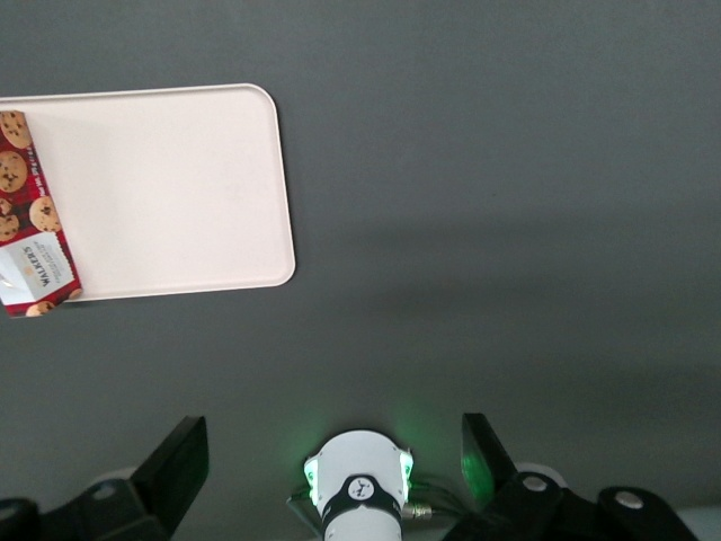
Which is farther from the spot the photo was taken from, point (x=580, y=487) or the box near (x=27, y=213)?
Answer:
That's point (x=580, y=487).
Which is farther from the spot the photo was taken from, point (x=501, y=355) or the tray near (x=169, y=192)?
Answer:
That's point (x=501, y=355).
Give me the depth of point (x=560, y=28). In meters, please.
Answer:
About 0.518 m from the camera.
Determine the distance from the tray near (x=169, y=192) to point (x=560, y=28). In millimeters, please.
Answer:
529 mm or so.
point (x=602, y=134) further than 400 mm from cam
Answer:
yes
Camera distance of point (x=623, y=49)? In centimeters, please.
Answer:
The camera is 52.8 cm from point (x=623, y=49).
